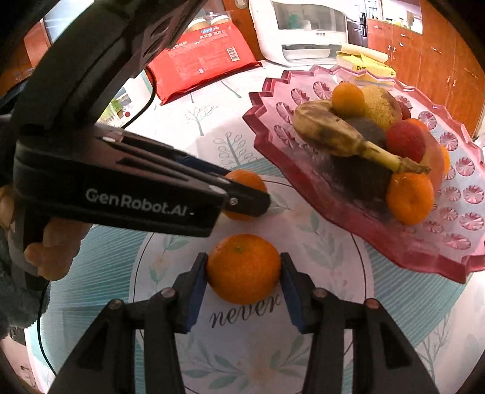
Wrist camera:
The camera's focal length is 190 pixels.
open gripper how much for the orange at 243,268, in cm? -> approximately 4.4 centimetres
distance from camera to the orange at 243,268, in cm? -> approximately 9.5 centimetres
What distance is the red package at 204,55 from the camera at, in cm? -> approximately 33.5 centimetres
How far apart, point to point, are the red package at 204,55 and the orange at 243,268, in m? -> approximately 0.486 metres
